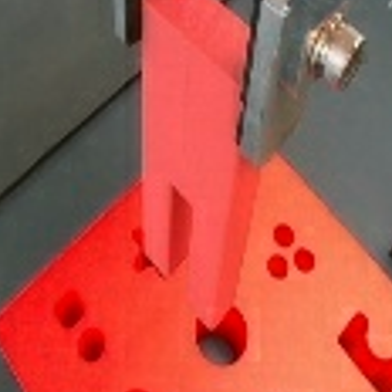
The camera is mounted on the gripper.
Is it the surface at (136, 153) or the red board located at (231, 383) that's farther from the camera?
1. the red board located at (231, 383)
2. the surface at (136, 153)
2.
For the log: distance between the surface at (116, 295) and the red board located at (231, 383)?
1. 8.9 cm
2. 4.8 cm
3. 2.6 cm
1.
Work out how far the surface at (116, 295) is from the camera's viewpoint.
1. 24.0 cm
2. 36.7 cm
2.
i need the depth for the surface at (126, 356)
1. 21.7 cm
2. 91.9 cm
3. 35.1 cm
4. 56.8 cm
3.
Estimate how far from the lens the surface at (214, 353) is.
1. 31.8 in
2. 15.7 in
2.
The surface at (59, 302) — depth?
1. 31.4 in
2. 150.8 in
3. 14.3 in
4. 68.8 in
3.
